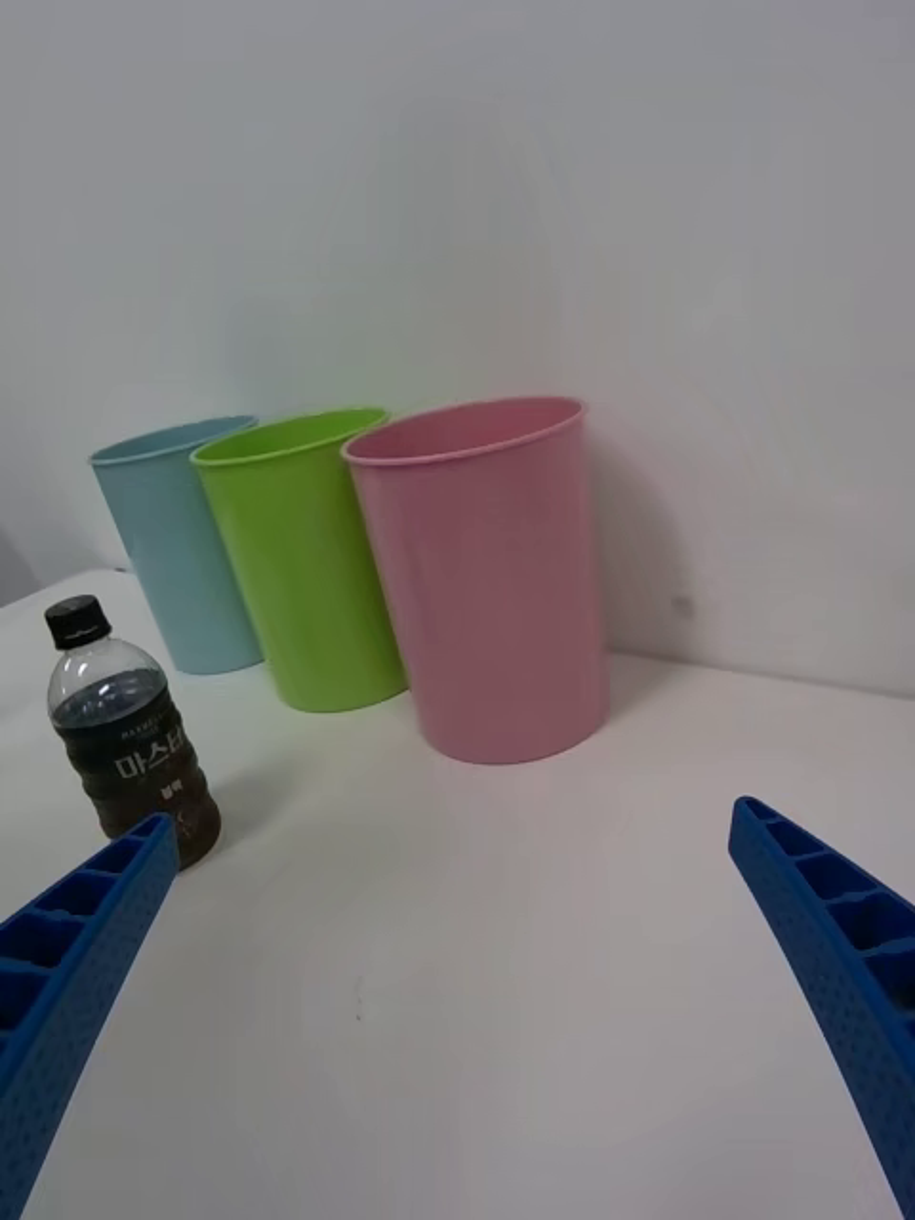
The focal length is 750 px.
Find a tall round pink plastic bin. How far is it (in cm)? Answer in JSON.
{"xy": [485, 553], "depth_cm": 45.1}
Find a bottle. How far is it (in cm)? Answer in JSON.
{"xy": [122, 727], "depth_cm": 43.3}
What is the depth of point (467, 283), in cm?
56.6
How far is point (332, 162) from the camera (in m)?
0.59
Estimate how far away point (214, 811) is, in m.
0.50
